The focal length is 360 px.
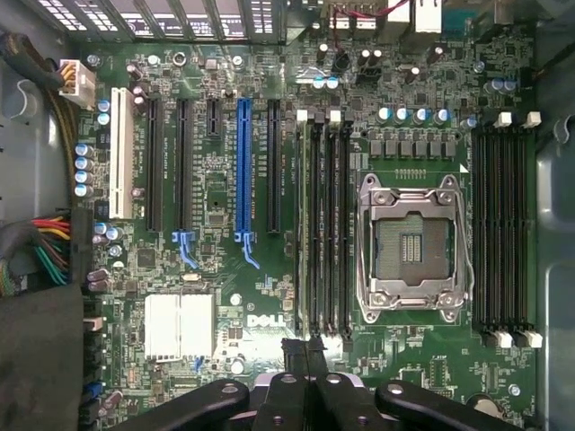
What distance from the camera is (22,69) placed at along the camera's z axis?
189mm

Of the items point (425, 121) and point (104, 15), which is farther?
point (425, 121)

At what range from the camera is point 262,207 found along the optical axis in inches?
9.85

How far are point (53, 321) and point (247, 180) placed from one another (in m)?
0.141

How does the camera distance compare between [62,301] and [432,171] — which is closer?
[62,301]

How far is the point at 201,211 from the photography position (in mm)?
249

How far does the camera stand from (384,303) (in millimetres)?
246

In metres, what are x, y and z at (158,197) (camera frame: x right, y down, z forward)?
(-0.089, -0.015, 0.246)

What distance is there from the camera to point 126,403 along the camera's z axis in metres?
0.245

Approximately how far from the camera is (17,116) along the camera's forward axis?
0.653 feet

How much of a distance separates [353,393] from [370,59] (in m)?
0.221

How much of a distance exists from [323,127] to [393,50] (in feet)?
0.256

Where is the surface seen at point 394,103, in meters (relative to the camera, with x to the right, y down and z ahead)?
(0.078, -0.084, 0.254)

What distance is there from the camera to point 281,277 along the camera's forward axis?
249mm

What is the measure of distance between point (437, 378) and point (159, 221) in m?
0.226

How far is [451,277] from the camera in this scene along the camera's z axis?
24.8cm

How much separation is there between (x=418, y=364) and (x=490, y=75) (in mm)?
216

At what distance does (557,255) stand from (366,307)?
135 millimetres

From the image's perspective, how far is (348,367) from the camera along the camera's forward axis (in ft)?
0.816

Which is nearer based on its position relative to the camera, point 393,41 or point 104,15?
point 104,15

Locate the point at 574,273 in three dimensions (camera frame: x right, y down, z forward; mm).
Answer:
(186, 35, 226)
